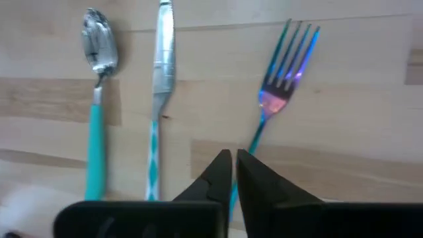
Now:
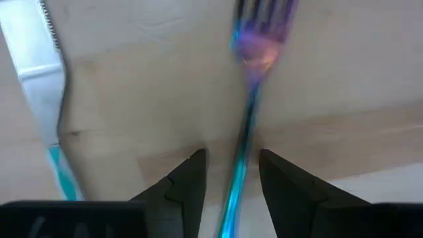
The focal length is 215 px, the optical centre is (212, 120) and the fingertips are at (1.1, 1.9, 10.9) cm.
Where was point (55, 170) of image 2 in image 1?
[151, 134]
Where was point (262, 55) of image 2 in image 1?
[271, 104]
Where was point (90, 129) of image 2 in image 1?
[175, 118]
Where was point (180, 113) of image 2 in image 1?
[221, 122]
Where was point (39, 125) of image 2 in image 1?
[151, 108]
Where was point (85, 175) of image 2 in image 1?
[163, 141]
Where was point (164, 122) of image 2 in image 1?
[212, 125]
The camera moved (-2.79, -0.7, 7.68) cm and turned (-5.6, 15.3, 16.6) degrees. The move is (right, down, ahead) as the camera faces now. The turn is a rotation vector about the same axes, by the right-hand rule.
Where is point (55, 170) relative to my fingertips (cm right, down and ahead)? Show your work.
Same point in image 1: (151, 134)
Lens distortion: small
Without the rotation = (151, 134) rotated by (5.6, -15.3, -16.6) degrees = (88, 141)
Parallax in x = 88 - 55 = 33 px
Pixels from centre = 88 - 212 = -124 px
Depth = (focal length × move right - pixels from centre × move ahead) / parallax = (215 × (-2.79) - (-124) × 7.68) / 33 = (-599.85 - (-952.32)) / 33 = 352.47 / 33 = 10.7 cm
Right of the camera = (x - centre x) × depth / focal length = (55 - 212) × 10.7 / 215 = -7.8 cm
Down from the camera = (y - centre y) × depth / focal length = (170 - 120) × 10.7 / 215 = 2.5 cm
Offset = (right, down, depth) - fingertips = (-7.8, 2.5, 10.7) - (1.1, 1.9, 10.9) = (-8.9, 0.6, -0.2) cm
Between the fingers? no
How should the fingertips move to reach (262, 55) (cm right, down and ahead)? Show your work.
Same point in image 1: (271, 104)
Lens distortion: small
Without the rotation = (271, 104) rotated by (5.6, -15.3, -16.6) degrees = (203, 76)
Parallax in x = 203 - 262 = -59 px
Pixels from centre = 203 - 212 = -9 px
Depth = (focal length × move right - pixels from centre × move ahead) / parallax = (215 × (-2.79) - (-9) × 7.68) / (-59) = (-599.85 - (-69.12)) / (-59) = -530.73 / (-59) = 9.0 cm
Right of the camera = (x - centre x) × depth / focal length = (262 - 212) × 9.0 / 215 = 2.1 cm
Down from the camera = (y - centre y) × depth / focal length = (55 - 120) × 9.0 / 215 = -2.7 cm
Offset = (right, down, depth) - fingertips = (2.1, -2.7, 9.0) - (1.1, 1.9, 10.9) = (1.0, -4.6, -1.9) cm
Between the fingers? no
